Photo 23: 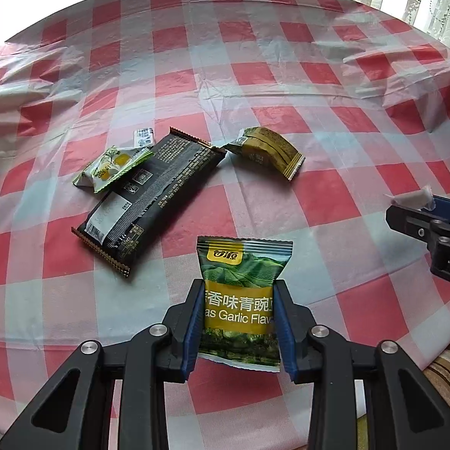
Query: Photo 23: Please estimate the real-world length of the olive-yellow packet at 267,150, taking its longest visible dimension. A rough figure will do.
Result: about 6 centimetres
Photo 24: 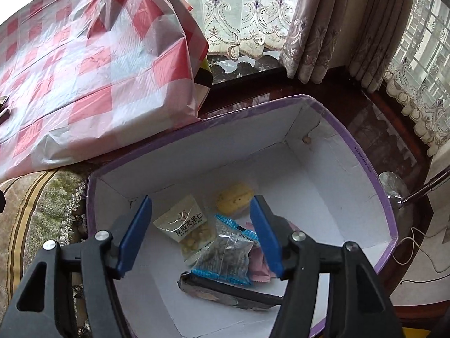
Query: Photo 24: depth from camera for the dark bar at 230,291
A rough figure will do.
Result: about 18 centimetres
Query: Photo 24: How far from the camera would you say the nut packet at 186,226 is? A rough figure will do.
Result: about 25 centimetres
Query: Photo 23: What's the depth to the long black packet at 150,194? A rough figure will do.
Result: about 17 centimetres
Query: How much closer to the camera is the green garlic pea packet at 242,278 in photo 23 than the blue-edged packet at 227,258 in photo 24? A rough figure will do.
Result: 9 centimetres
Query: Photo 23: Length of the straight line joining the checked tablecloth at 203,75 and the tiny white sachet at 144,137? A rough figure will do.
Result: about 15 centimetres
